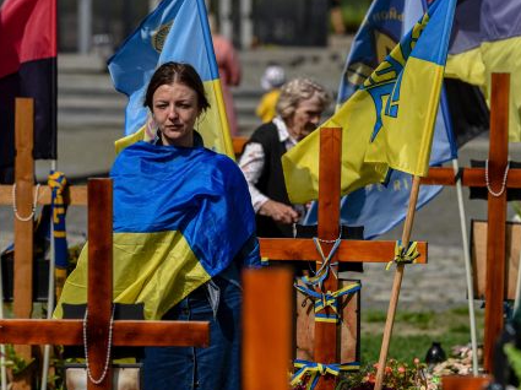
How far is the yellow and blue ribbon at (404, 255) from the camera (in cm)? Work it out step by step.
Edge pixels: (385, 265), (419, 255)
Actual size ≈ 13.0 cm
Size in pixels = √((419 − 385)² + (265 − 255)²) = 35 px
Focal length ≈ 3190 px
Distance from the camera = focal length × actual size / size in pixels = 3190 × 13.0 / 35 = 1184.9 cm
